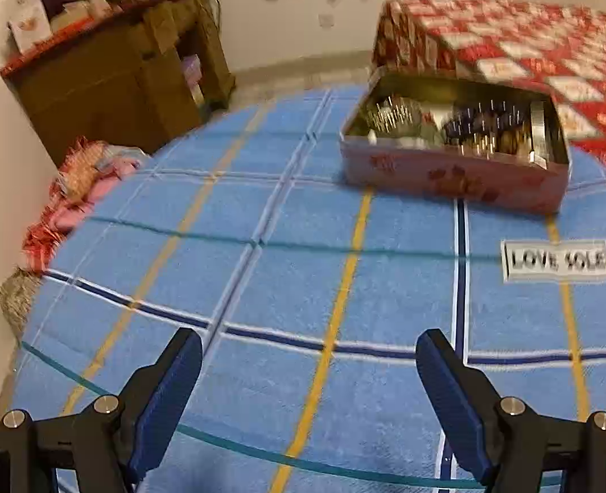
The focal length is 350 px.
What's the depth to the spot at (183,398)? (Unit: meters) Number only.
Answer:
0.092
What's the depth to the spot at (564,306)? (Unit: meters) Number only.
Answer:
0.181
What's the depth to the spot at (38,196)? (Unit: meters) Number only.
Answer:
1.065
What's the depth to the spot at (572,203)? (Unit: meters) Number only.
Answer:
0.230
